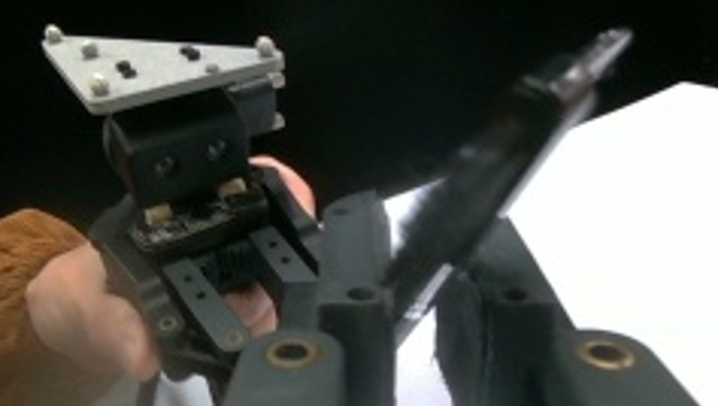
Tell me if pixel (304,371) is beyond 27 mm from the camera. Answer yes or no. yes
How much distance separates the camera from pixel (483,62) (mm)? roughly 1014 mm
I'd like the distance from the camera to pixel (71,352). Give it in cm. roughly 29.2 cm
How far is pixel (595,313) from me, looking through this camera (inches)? roughly 14.0 in
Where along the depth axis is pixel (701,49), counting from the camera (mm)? roughly 1117 mm
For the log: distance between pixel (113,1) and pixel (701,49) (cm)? roughly 93.9 cm
